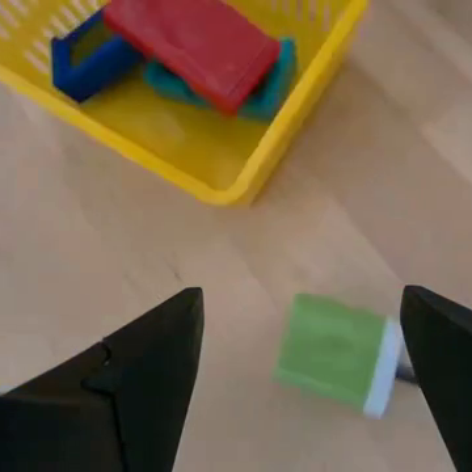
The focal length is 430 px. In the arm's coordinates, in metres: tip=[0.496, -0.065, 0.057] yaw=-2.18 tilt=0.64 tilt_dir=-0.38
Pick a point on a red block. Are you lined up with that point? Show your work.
Red block: at (193, 49)
Where the gripper would land if lowered vertically: (316, 316)
Gap right in the image ≈ -0.045 m
Gap up in the image ≈ 0.104 m
Image right, in the arm's axes = (cos(yaw), sin(yaw)) = (cos(-2.18), sin(-2.18)) = (-0.572, -0.820)
Image up, in the arm's axes = (-sin(yaw), cos(yaw)) = (0.820, -0.572)
Move = gap right * image right + gap up * image up = -0.045 * (-0.572, -0.820) + 0.104 * (0.820, -0.572) = (0.111, -0.023) m
Target = tip + move = (0.496, -0.065) + (0.111, -0.023) = (0.607, -0.088) m
Distance to move = sqrt(0.111^2 + (-0.023)^2) = 0.113 m
Lined up (within 0.02 m)? 0.113 >= 0.02, so no
